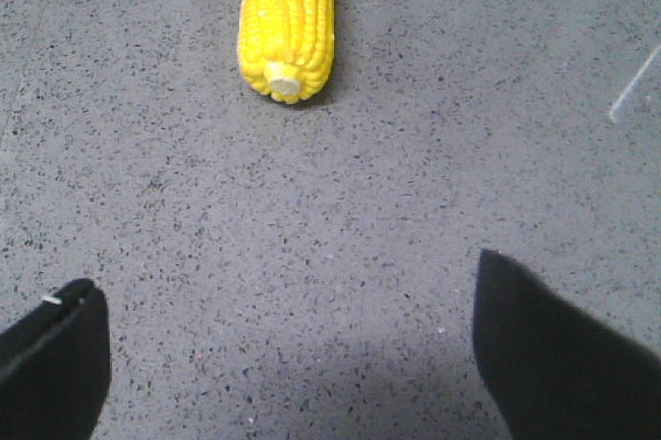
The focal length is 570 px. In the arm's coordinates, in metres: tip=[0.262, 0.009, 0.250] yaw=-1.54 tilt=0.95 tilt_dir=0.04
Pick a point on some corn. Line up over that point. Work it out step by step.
Corn: at (285, 35)
Spot straight below the gripper: (302, 433)
Error right in the picture ≈ -0.004 m
Error up in the picture ≈ 0.171 m
Picture right, in the arm's axes = (cos(yaw), sin(yaw)) = (cos(-1.54), sin(-1.54)) = (0.031, -1.000)
Picture up, in the arm's axes = (-sin(yaw), cos(yaw)) = (1.000, 0.031)
Move = error right · picture right + error up · picture up = -0.004 · (0.031, -1.000) + 0.171 · (1.000, 0.031) = (0.171, 0.009) m
Goal = tip + move = (0.262, 0.009) + (0.171, 0.009) = (0.433, 0.018) m
Length of the move = √(0.171² + 0.009²) = 0.171 m
Lined up before moving (within 0.02 m)? 0.171 ≥ 0.02, so no
